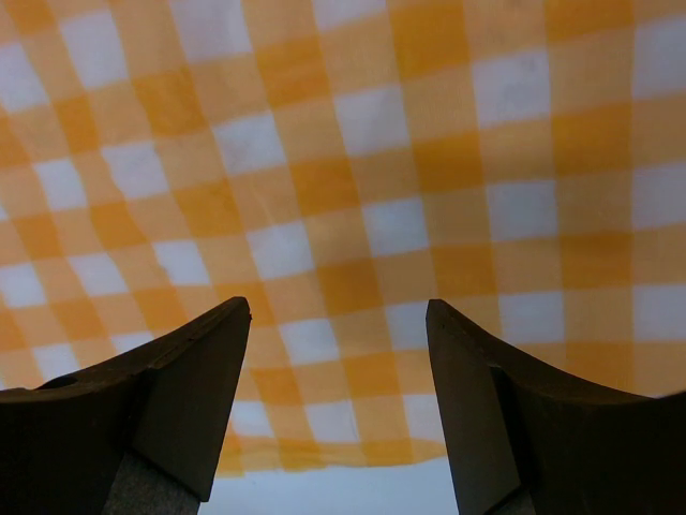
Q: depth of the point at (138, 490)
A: Maybe 7.6 centimetres.
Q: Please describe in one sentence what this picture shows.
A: Two dark gripper fingers are positioned above an orange and white checkered cloth, with a plain pale surface visible at the bottom.
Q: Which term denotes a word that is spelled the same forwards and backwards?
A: A palindrome
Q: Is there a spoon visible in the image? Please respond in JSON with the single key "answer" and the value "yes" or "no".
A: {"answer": "no"}
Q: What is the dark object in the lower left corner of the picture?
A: A gripper finger
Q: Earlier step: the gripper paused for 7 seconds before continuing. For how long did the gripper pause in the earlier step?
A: 7 seconds
